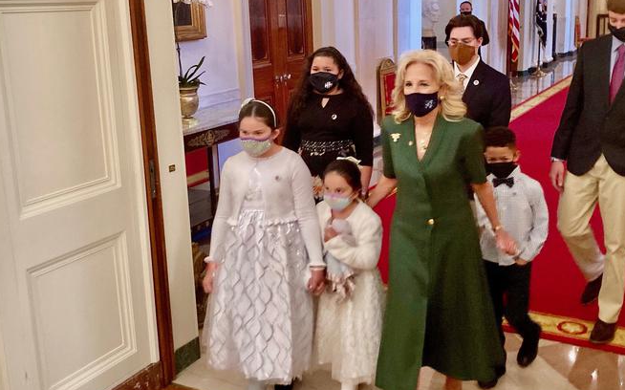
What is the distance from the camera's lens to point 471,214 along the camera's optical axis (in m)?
2.65

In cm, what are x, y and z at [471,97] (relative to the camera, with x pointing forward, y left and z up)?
(326, -73, 45)

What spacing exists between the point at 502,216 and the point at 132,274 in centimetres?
160

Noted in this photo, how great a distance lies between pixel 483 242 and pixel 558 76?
38.2 feet

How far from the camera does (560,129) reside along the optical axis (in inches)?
136

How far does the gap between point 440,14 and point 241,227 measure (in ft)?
30.4

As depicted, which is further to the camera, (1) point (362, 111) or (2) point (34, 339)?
(1) point (362, 111)

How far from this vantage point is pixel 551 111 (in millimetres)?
9644

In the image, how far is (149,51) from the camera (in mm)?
3027

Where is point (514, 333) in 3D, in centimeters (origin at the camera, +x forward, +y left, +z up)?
(372, -105, -72)

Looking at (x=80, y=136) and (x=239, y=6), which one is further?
(x=239, y=6)

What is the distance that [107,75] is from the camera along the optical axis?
289 centimetres

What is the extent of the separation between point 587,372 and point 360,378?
117cm

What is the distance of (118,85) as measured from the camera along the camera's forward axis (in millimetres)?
2944

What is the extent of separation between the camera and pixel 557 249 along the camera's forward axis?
15.4 feet

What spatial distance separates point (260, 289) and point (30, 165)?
96 cm

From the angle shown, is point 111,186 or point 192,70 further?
point 192,70

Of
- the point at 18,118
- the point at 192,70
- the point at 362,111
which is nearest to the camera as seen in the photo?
the point at 18,118

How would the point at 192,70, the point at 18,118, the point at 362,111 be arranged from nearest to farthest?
the point at 18,118 < the point at 362,111 < the point at 192,70

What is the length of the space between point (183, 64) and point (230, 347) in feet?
9.99

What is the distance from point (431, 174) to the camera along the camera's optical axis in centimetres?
250

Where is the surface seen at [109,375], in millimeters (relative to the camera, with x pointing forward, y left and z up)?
(3102, 854, -758)

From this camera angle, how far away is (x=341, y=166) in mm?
2638
